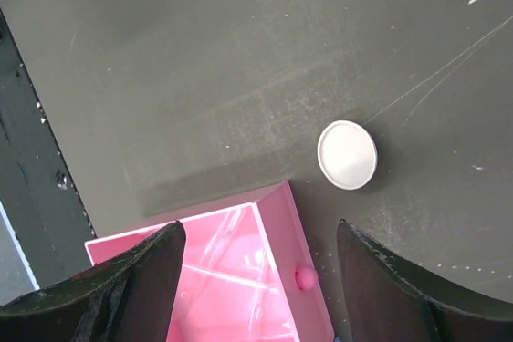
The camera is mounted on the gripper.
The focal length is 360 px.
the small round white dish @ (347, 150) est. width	5.2 cm.
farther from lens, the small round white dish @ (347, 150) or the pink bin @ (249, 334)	The pink bin.
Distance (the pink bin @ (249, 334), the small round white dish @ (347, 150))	20.4 cm.
